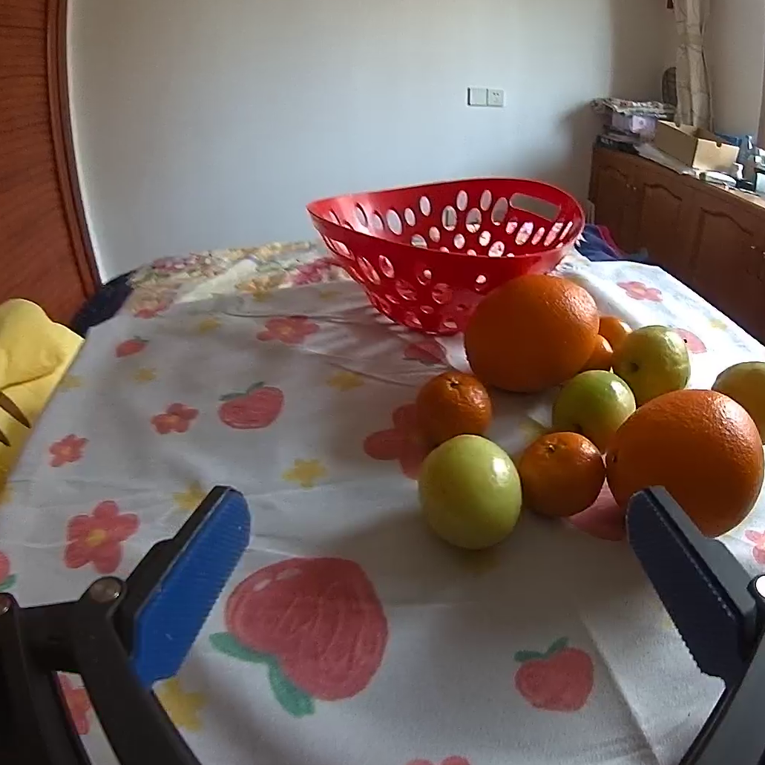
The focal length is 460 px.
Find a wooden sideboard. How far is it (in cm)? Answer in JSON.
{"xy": [761, 261], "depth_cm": 120.8}
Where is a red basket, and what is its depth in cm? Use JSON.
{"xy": [427, 251], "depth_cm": 29.2}
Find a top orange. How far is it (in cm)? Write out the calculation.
Location: (530, 335)
Edge pixels: (464, 333), (598, 333)
Size in the image = 598 - 464 = 134 px
Actual size ≈ 9.1 cm
Depth = focal length * actual size / size in the image = 460 * 9.1 / 134 = 31.2 cm
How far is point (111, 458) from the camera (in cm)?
24.4
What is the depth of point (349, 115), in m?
1.77
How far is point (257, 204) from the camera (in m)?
1.90
